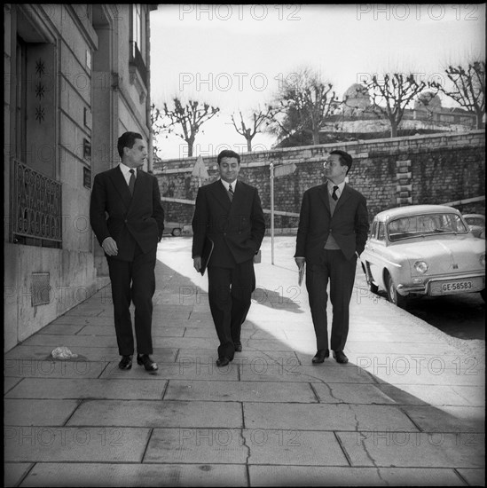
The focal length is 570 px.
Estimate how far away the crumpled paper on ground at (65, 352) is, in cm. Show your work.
Opposite edges: (50, 355), (78, 355)
True size ≈ 25.2 cm
Apparent size = 78 - 50 = 28 px
Depth = focal length * true size / apparent size = 570 * 25.2 / 28 = 513.0 cm
